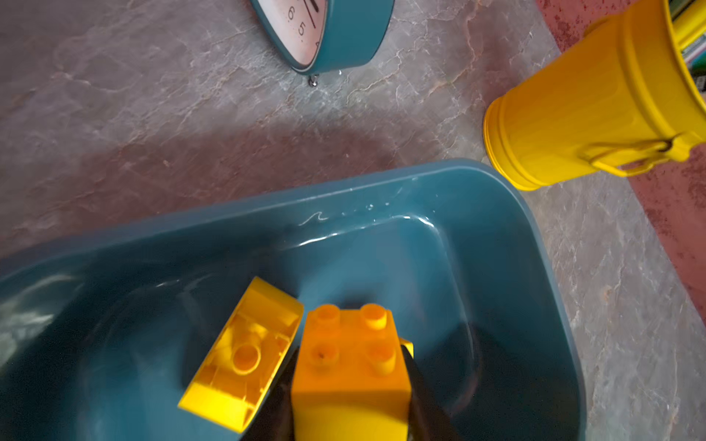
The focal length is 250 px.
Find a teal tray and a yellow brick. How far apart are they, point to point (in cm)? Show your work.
Teal tray: pixel (496, 213), depth ≈ 14.9 cm
Yellow brick: pixel (351, 366), depth ≈ 7.1 cm
Difference in the image plane ≈ 9.8 cm
Depth difference = 14.9 - 7.1 = 7.8 cm
Distance = sqrt(difference in the image plane^2 + depth difference^2) = sqrt(9.8^2 + 7.8^2) = 12.5 cm
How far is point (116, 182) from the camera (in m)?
0.130
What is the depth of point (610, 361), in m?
0.244
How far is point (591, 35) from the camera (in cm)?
16.8
